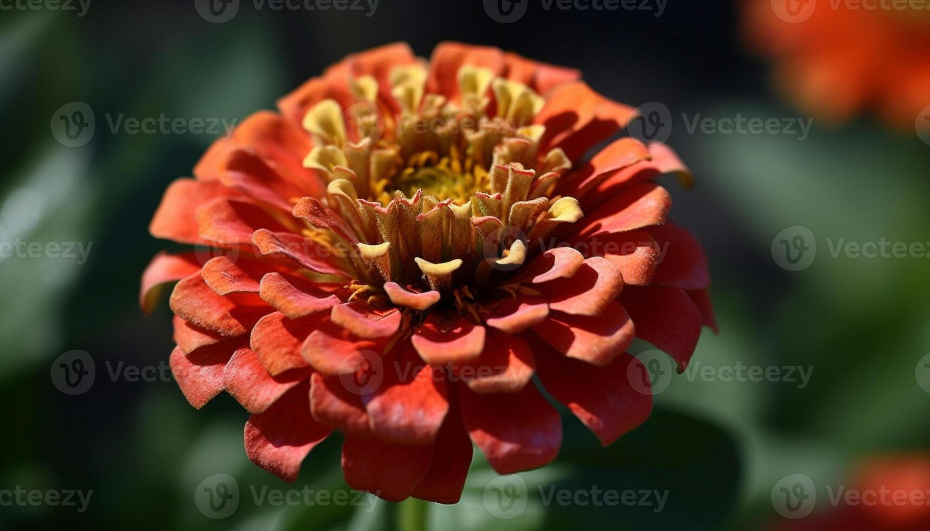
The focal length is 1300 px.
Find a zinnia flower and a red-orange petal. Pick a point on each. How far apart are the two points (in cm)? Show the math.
Zinnia flower: at (426, 266), depth: about 16.7 cm
Red-orange petal: at (597, 393), depth: about 16.3 cm
Gap across the image: about 2.7 cm
Depth gap = 16.7 - 16.3 = 0.4 cm
Straight-line distance = sqrt(gap across the image^2 + depth gap^2) = sqrt(2.7^2 + 0.4^2) = 2.7 cm
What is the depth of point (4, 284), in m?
0.220
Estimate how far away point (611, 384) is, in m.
0.163
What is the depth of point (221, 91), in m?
0.244
